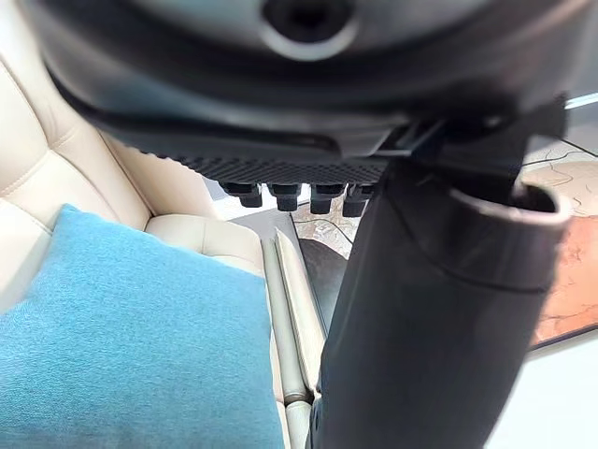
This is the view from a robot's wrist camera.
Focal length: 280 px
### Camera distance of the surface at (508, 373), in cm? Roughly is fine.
Approx. 6cm.

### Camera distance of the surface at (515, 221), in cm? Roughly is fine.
Approx. 5cm.

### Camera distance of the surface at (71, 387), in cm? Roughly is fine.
Approx. 24cm.

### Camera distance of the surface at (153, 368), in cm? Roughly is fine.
Approx. 29cm.

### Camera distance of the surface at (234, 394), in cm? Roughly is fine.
Approx. 34cm.

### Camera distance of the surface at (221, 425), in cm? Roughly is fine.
Approx. 31cm.

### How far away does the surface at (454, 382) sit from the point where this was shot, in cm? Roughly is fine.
Approx. 6cm.

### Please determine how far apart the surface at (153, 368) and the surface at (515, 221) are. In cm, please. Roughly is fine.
Approx. 35cm.

